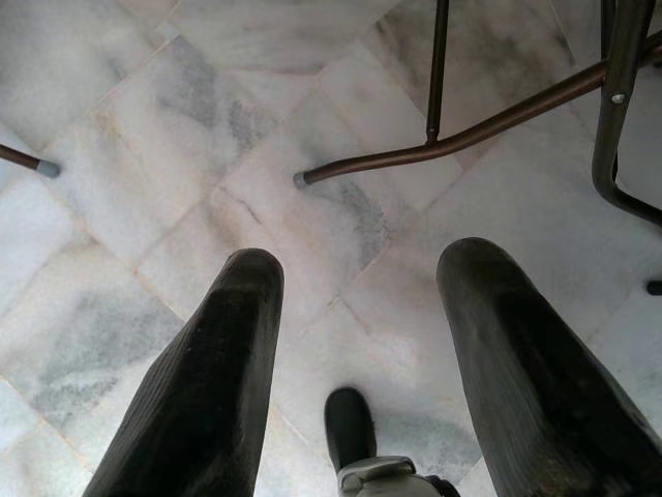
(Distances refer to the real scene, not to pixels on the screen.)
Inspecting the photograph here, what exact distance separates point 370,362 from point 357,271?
0.142 metres

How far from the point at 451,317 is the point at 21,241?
794mm

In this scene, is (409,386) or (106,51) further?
(106,51)

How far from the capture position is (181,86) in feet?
2.450

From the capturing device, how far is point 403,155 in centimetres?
56.5

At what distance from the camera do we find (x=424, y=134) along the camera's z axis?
0.721m

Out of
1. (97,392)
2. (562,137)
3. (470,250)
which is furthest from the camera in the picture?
(562,137)

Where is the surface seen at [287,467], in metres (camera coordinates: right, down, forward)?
(-0.073, 0.320, 0.611)

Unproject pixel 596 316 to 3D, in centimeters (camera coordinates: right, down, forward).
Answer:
(40.7, 10.8, 65.9)

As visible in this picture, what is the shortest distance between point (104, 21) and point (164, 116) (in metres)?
0.245

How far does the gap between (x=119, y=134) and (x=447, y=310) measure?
0.772 meters

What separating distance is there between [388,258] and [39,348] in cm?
56.2

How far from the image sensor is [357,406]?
0.621 meters

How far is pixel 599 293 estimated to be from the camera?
2.183 ft

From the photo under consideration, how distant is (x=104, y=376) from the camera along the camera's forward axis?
2.093 feet

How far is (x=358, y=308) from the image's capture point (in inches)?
25.99

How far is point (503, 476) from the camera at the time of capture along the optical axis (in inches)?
2.92

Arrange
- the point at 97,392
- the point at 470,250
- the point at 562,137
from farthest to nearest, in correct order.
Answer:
1. the point at 562,137
2. the point at 97,392
3. the point at 470,250

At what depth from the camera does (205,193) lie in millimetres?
698

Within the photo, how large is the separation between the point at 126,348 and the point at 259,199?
0.311 m

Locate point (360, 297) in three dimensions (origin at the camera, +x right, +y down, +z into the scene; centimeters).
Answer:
(3.7, 7.9, 66.4)

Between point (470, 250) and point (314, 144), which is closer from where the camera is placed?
point (470, 250)

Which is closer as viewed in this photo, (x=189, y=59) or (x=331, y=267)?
(x=331, y=267)
